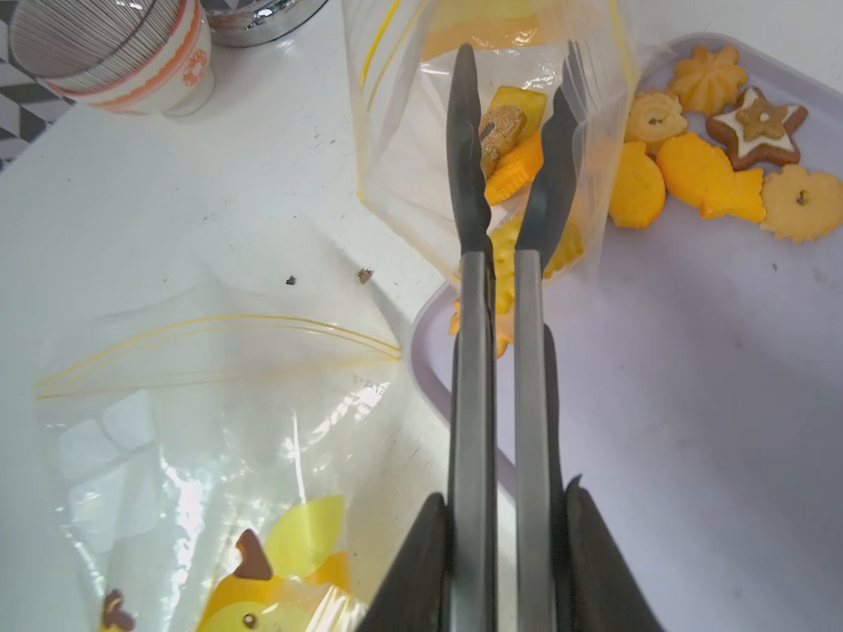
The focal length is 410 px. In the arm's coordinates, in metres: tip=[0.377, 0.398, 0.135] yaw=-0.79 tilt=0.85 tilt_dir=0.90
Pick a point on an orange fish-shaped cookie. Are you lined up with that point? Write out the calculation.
Orange fish-shaped cookie: at (720, 191)
Where the gripper would land if lowered vertically: (471, 511)
Gap right in the image ≈ 0.117 m
Gap up in the image ≈ 0.131 m
Image right, in the arm's axes = (cos(yaw), sin(yaw)) = (cos(-0.79), sin(-0.79)) = (0.704, -0.710)
Image up, in the arm's axes = (-sin(yaw), cos(yaw)) = (0.710, 0.704)
Move = gap right × image right + gap up × image up = 0.117 × (0.704, -0.710) + 0.131 × (0.710, 0.704) = (0.175, 0.009) m
Target = tip + move = (0.377, 0.398) + (0.175, 0.009) = (0.552, 0.407) m
Length of the move = √(0.175² + 0.009²) = 0.175 m
Lined up (within 0.02 m)? 0.175 ≥ 0.02, so no
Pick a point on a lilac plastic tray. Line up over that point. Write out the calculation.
Lilac plastic tray: at (797, 393)
Where the gripper would land if lowered vertically: (471, 511)
Gap right in the image ≈ 0.138 m
Gap up in the image ≈ 0.037 m
Image right, in the arm's axes = (cos(yaw), sin(yaw)) = (cos(-0.79), sin(-0.79)) = (0.704, -0.710)
Image up, in the arm's axes = (-sin(yaw), cos(yaw)) = (0.710, 0.704)
Move = gap right × image right + gap up × image up = 0.138 × (0.704, -0.710) + 0.037 × (0.710, 0.704) = (0.123, -0.072) m
Target = tip + move = (0.377, 0.398) + (0.123, -0.072) = (0.500, 0.326) m
Length of the move = √(0.123² + (-0.072)²) = 0.143 m
Lined up before moving (within 0.02 m)? 0.143 ≥ 0.02, so no
